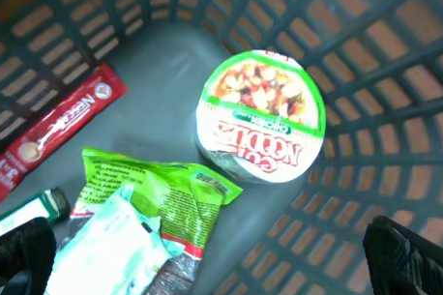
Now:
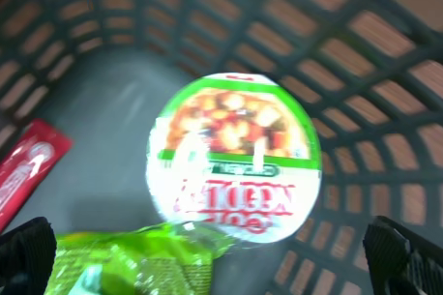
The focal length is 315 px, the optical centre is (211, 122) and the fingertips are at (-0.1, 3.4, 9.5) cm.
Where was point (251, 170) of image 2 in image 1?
[271, 125]
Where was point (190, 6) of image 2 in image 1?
out of view
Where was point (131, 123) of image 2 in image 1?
[177, 83]
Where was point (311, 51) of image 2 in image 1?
[335, 48]
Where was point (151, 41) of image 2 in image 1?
[209, 20]
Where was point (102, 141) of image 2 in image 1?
[150, 93]
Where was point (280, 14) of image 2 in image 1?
[316, 15]
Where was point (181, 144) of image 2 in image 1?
[224, 95]
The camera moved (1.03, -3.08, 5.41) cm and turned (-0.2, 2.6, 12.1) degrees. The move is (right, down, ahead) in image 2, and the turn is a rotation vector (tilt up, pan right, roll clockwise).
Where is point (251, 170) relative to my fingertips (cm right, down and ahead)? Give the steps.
Match in image 1: (271, 125)
Lens distortion: small
With the camera's turn undone = (271, 125) rotated by (0.2, -2.6, -12.1) degrees = (256, 113)
Disparity in y = 113 - 170 = -57 px
Pixels from centre = 113 - 122 = -9 px
Depth = (focal length * move down - pixels from centre * move ahead) / disparity = (315 * (-3.08) - (-9) * 5.41) / (-57) = (-970.2 - (-48.69)) / (-57) = -921.51 / (-57) = 16.2 cm
Right of the camera = (x - centre x) * depth / focal length = (251 - 211) * 16.2 / 315 = 2.1 cm
Down from the camera = (y - centre y) * depth / focal length = (170 - 122) * 16.2 / 315 = 2.5 cm
From the fingertips = (right, down, depth) - fingertips = (2.1, 2.5, 16.2) - (-0.1, 3.4, 9.5) = (2.2, -0.9, 6.7) cm
Between the fingers? no
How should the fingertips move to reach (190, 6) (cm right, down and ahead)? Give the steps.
Match in image 1: out of view, so can't triangulate
Estimated depth ~ 18.5 cm
Right of the camera = (x - centre x) * depth / focal length = (190 - 211) * 18.5 / 315 = -1.2 cm
Down from the camera = (y - centre y) * depth / focal length = (6 - 122) * 18.5 / 315 = -6.8 cm
From the fingertips = (right, down, depth) - fingertips = (-1.2, -6.8, 18.5) - (-0.1, 3.4, 9.5) = (-1.1, -10.2, 9.0) cm
Between the fingers? no
